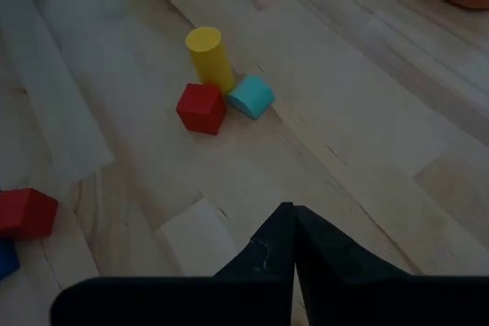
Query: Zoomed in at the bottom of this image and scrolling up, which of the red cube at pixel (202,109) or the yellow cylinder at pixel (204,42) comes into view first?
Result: the red cube
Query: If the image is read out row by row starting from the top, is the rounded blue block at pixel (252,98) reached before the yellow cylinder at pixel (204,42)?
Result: no
